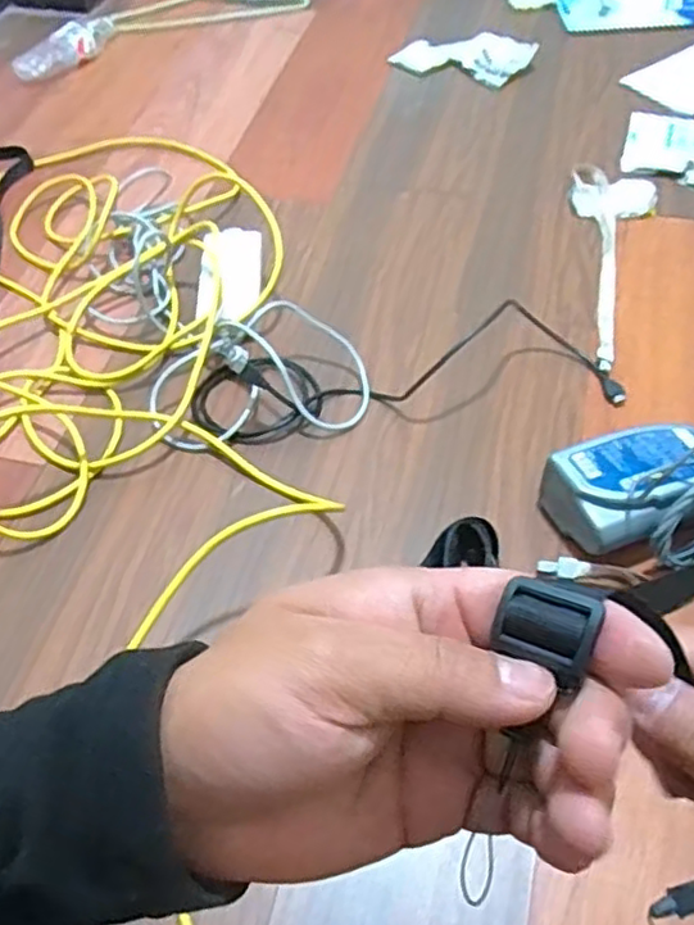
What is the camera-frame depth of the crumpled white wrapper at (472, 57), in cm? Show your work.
Edges: (387, 60), (539, 47)
True size across the line of sight ≈ 26.5 cm
Apparent size = √((539 - 387)² + (60 - 47)²) = 153 px
Focal length ≈ 790 px
Depth = focal length × true size / apparent size = 790 × 26.5 / 153 = 136.8 cm
